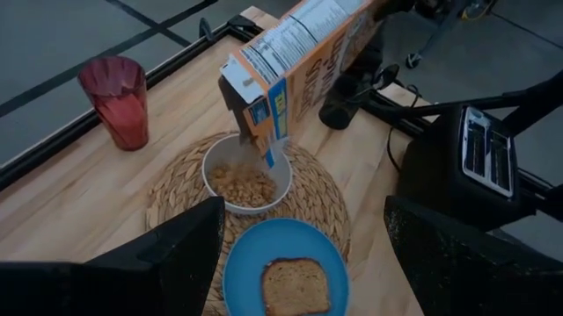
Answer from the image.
Q1. How far forward until the jaws are level with the small white bowl near (x=246, y=179)?
(A) 0.360m
(B) 0.166m
(C) 0.077m
(D) 0.778m
A1. A

Q2. Please say whether the small white bowl near (x=246, y=179) lies to the right of the robot's hand.
(A) No
(B) Yes
A2. A

